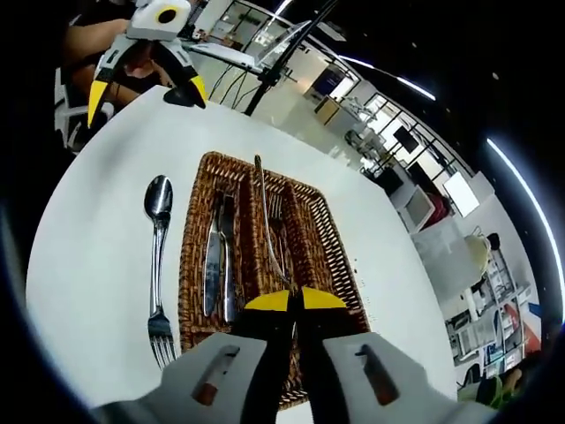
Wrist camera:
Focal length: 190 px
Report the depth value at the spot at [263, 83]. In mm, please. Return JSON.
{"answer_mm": 662}
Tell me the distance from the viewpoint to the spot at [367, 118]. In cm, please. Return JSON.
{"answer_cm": 491.9}
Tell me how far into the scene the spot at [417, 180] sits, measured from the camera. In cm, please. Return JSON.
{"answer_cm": 363.2}
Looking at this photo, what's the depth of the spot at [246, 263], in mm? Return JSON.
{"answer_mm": 229}
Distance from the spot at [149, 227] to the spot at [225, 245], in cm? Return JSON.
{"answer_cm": 11.1}
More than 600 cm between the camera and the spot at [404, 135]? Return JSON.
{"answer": false}
